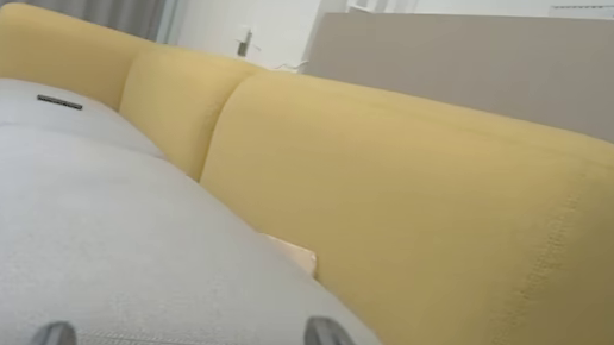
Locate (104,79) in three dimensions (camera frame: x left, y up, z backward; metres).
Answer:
(0.949, 0.448, -2.739)

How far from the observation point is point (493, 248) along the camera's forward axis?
0.80 metres

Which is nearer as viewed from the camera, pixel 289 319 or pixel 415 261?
pixel 289 319

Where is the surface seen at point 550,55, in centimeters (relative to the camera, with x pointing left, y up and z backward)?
(-43.8, 20.6, -123.5)

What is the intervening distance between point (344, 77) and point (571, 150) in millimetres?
1066

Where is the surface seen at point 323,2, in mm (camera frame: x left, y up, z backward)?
(-38, 530, -2033)

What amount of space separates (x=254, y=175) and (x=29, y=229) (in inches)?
29.09

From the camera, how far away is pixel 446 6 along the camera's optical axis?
77.10 inches

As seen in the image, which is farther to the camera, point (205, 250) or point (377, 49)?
point (377, 49)

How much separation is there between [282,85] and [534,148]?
0.77 metres

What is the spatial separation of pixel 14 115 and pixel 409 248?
1189mm

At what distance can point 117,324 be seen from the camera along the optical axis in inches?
22.98

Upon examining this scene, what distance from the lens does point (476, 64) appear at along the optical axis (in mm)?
1396

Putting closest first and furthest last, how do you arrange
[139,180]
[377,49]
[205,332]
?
[205,332], [139,180], [377,49]

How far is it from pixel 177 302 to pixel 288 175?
649mm

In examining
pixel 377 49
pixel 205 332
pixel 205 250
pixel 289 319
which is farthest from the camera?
pixel 377 49

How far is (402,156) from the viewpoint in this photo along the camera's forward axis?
1.00 meters

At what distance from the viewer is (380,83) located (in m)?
1.67

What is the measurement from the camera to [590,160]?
799 mm

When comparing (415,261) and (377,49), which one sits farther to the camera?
(377,49)

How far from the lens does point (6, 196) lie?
2.796ft

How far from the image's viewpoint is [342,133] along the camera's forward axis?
3.832ft

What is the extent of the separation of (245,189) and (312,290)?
58.0cm
